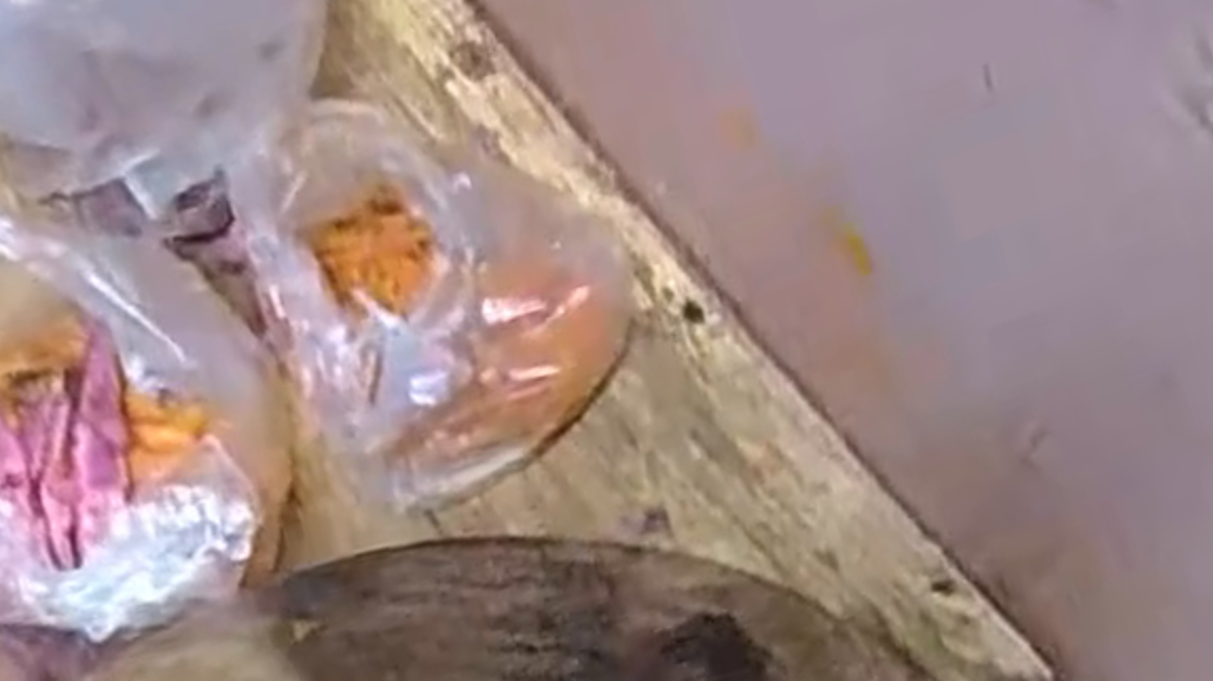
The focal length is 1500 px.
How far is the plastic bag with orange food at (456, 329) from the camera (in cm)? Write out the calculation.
Edge pixels: (284, 125), (555, 442)
Physical size ~ 16.0 cm
Size in pixels = sqrt((555 - 284)**2 + (442 - 125)**2) = 417 px
Depth = focal length * physical size / size in pixels = 1500 * 16.0 / 417 = 57.6 cm
